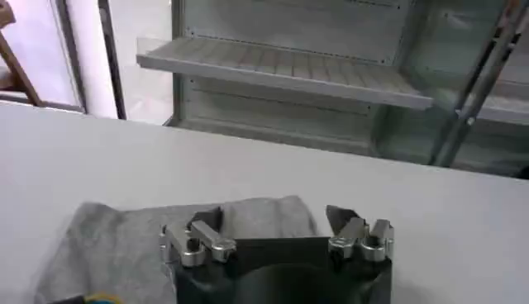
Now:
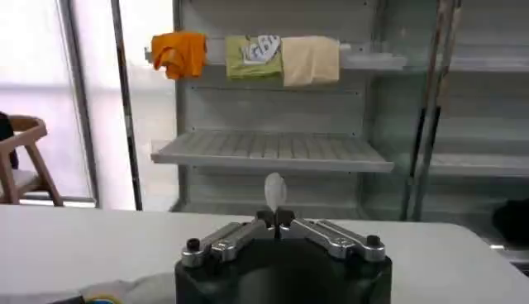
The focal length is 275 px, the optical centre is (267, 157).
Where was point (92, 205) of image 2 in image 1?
[80, 113]
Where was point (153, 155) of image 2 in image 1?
[138, 57]
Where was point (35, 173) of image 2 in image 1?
[6, 69]
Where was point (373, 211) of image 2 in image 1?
[388, 153]
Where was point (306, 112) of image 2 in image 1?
[331, 26]
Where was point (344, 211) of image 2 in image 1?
[355, 149]
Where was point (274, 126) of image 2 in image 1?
[290, 40]
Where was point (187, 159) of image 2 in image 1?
[181, 66]
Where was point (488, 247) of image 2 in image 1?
out of view
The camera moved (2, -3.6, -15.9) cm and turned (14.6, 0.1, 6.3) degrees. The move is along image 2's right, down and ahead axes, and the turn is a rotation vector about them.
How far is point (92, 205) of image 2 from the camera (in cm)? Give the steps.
Same point in image 1: (80, 113)
Lens distortion: small
Without the rotation = (80, 113) rotated by (-14.6, -0.1, -6.3) degrees = (79, 204)
Disparity in x = 79 − 92 = -13 px
Pixels from centre = 79 − 267 = -188 px
Depth = (focal length × move right − pixels from centre × move ahead) ÷ disparity = (275 × 2 − (-188) × (-15.9)) ÷ (-13) = (550 − 2989.2) ÷ (-13) = -2439.2 ÷ (-13) = 187.6 cm
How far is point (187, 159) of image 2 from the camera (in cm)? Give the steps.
Same point in image 1: (181, 66)
Lens distortion: small
Without the rotation = (181, 66) rotated by (-14.6, -0.1, -6.3) degrees = (179, 148)
Disparity in y = 148 − 159 = -11 px
Pixels from centre = 148 − 157 = -9 px
Depth = (focal length × move down − pixels from centre × move ahead) ÷ disparity = (275 × (-3.6) − (-9) × (-15.9)) ÷ (-11) = (-990 − 143.1) ÷ (-11) = -1133.1 ÷ (-11) = 103.0 cm
